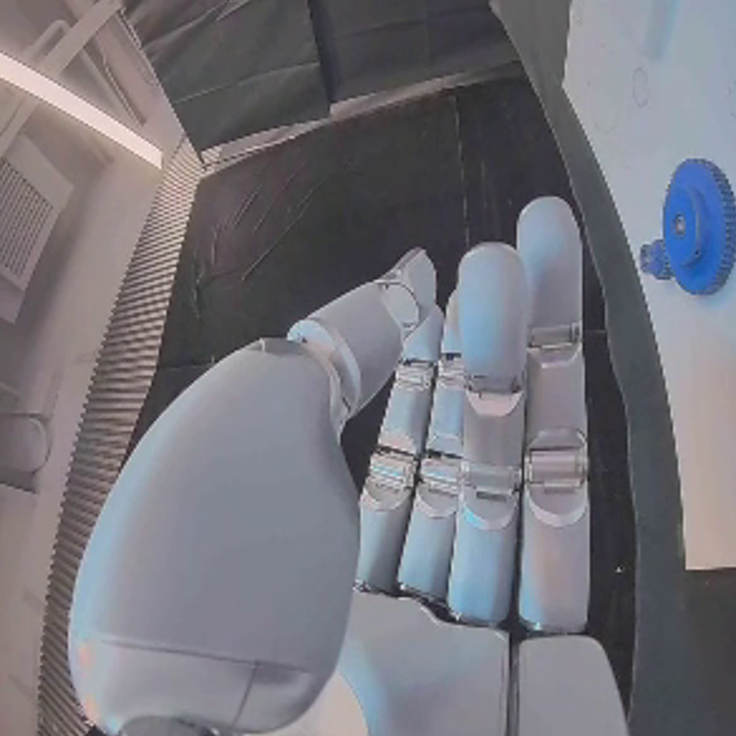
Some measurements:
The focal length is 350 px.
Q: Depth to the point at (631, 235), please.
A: 9.0 inches
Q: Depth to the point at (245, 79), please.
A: 40.3 inches
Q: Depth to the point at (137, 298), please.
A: 44.8 inches
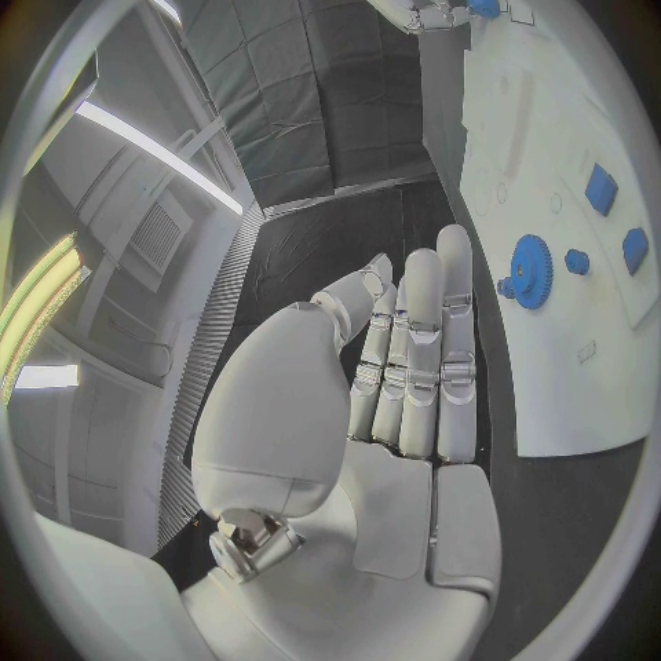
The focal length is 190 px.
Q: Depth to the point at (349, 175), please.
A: 41.8 inches
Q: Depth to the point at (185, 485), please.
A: 29.9 inches
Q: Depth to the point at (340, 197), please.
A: 45.0 inches
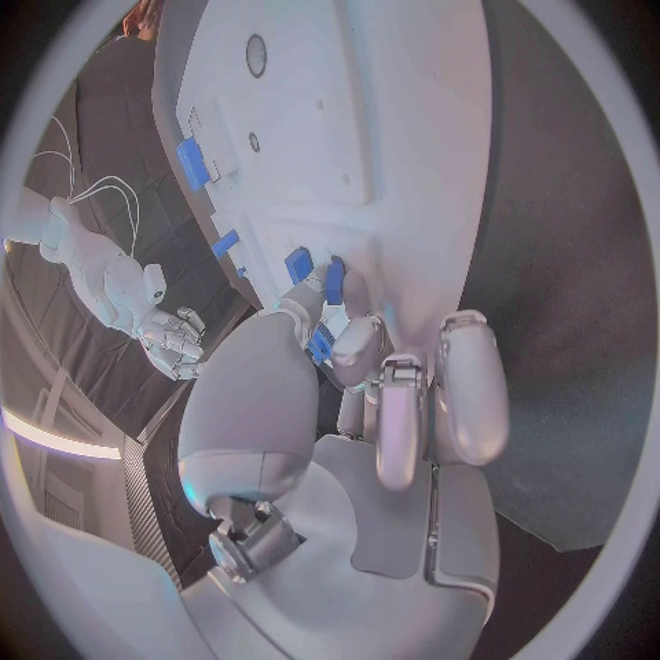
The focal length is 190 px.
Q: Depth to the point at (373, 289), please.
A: 4.9 inches
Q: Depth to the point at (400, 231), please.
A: 3.5 inches
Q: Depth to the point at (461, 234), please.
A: 2.7 inches
